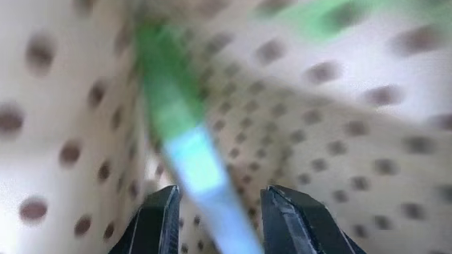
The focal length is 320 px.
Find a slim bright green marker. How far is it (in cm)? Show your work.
Location: (196, 167)
Opposite edges: (175, 174), (220, 157)
Size in the image = sqrt((220 - 175)^2 + (174 - 157)^2) = 48 px
Actual size ≈ 1.7 cm
Distance from the camera = focal length * actual size / size in the image = 320 * 1.7 / 48 = 11.3 cm
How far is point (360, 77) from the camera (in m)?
0.062
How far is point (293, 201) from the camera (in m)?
0.073
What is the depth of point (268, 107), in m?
0.099
